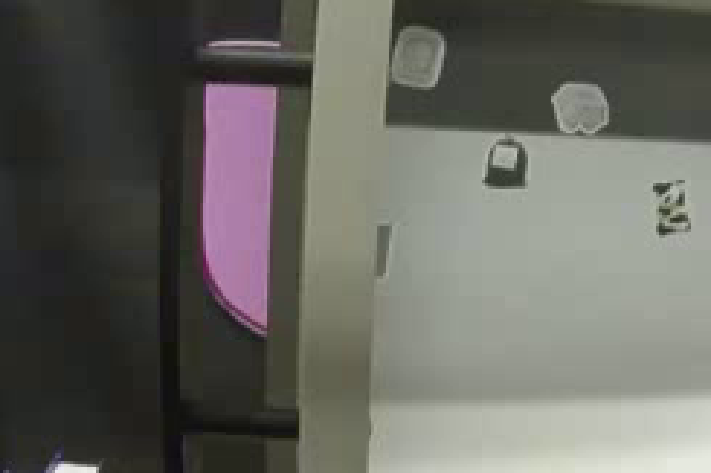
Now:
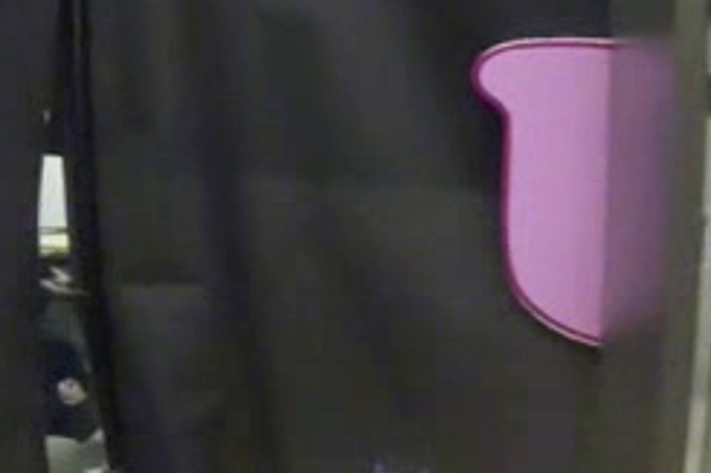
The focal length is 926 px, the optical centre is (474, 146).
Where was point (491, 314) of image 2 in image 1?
[178, 306]
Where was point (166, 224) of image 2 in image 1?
out of view
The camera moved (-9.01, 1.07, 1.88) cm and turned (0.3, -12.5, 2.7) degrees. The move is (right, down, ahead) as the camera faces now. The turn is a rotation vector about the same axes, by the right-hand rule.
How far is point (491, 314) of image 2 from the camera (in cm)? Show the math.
Match in image 1: (178, 306)
Lens distortion: too large to triangulate
Depth ≈ 79.5 cm
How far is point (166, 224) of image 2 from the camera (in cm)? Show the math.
Match in image 1: out of view, so can't triangulate
Depth ≈ 72.7 cm
